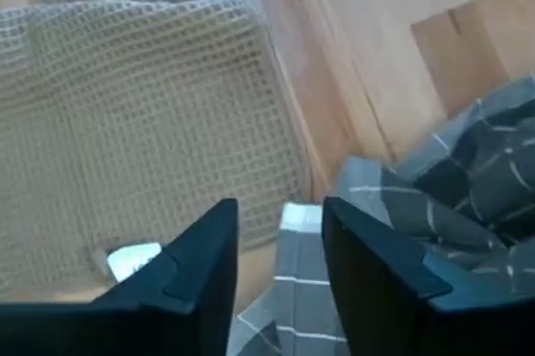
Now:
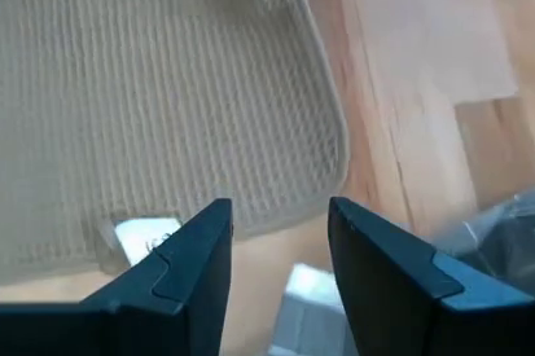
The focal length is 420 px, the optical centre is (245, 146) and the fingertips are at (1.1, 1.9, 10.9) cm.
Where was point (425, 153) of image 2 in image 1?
[390, 79]
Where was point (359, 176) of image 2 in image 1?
[334, 117]
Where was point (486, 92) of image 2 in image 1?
[440, 6]
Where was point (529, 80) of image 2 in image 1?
out of view
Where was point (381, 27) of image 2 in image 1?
out of view
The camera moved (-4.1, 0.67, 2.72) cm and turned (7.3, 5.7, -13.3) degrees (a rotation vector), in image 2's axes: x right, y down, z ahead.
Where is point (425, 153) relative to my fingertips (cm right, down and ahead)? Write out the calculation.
Same point in image 1: (390, 79)
Lens distortion: small
Without the rotation = (390, 79) rotated by (-7.3, -5.7, 13.3) degrees = (349, 163)
Parallax in x = 349 - 425 = -76 px
Pixels from centre = 349 - 245 = 104 px
Depth = (focal length × move right - pixels from centre × move ahead) / parallax = (420 × (-4.1) - 104 × 2.72) / (-76) = (-1722 - 282.88) / (-76) = -2004.88 / (-76) = 26.4 cm
Right of the camera = (x - centre x) × depth / focal length = (425 - 245) × 26.4 / 420 = 11.3 cm
Down from the camera = (y - centre y) × depth / focal length = (153 - 146) × 26.4 / 420 = 0.4 cm
Offset = (right, down, depth) - fingertips = (11.3, 0.4, 26.4) - (1.1, 1.9, 10.9) = (10.2, -1.5, 15.5) cm
Between the fingers? no
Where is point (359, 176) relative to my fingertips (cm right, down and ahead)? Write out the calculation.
Same point in image 1: (334, 117)
Lens distortion: small
Without the rotation = (334, 117) rotated by (-7.3, -5.7, 13.3) degrees = (290, 186)
Parallax in x = 290 - 359 = -69 px
Pixels from centre = 290 - 245 = 45 px
Depth = (focal length × move right - pixels from centre × move ahead) / parallax = (420 × (-4.1) - 45 × 2.72) / (-69) = (-1722 - 122.4) / (-69) = -1844.4 / (-69) = 26.7 cm
Right of the camera = (x - centre x) × depth / focal length = (359 - 245) × 26.7 / 420 = 7.2 cm
Down from the camera = (y - centre y) × depth / focal length = (176 - 146) × 26.7 / 420 = 1.9 cm
Offset = (right, down, depth) - fingertips = (7.2, 1.9, 26.7) - (1.1, 1.9, 10.9) = (6.1, 0.0, 15.8) cm
Between the fingers? no
